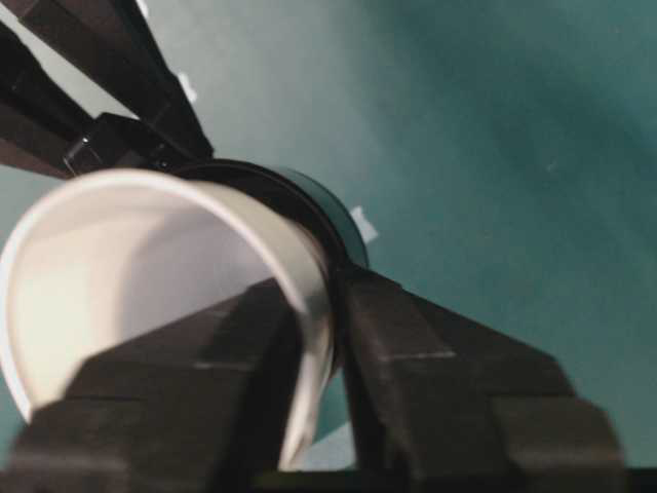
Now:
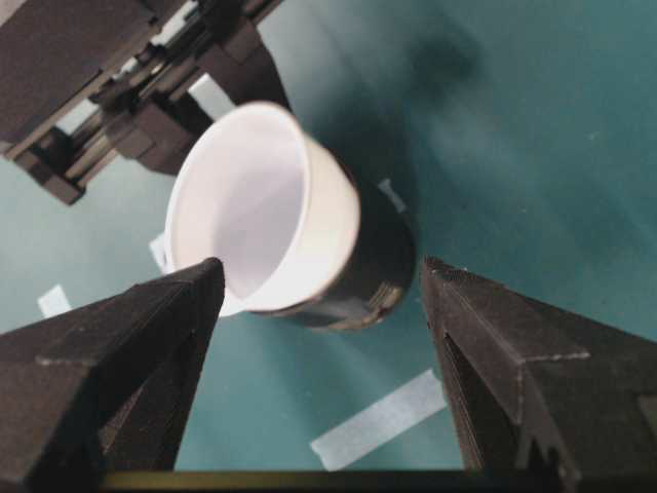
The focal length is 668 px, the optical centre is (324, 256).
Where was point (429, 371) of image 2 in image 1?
hidden
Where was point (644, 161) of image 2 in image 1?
[598, 189]
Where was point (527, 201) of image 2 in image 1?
[491, 227]
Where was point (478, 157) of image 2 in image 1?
[445, 185]
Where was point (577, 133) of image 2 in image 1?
[536, 162]
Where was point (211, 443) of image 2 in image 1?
hidden
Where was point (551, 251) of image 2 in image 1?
[514, 273]
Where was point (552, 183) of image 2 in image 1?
[514, 210]
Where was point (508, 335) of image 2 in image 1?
on the gripper
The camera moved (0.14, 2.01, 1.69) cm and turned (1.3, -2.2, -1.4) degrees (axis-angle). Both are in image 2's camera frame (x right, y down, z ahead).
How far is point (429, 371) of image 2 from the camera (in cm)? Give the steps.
In image 1: hidden, so can't triangulate
Depth by eye: about 31.4 cm
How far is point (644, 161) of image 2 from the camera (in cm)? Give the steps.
In image 1: (598, 189)
Lens distortion: small
With the camera's turn undone = (598, 189) rotated by (-1.3, 2.2, 1.4) degrees = (629, 210)
Parallax in y = 210 - 161 = 49 px
Pixels from centre = 210 - 256 = -46 px
Depth = (focal length * move down - pixels from centre * move ahead) / parallax = (668 * 2.01 - (-46) * 1.69) / 49 = (1342.68 - (-77.74)) / 49 = 1420.42 / 49 = 29.0 cm
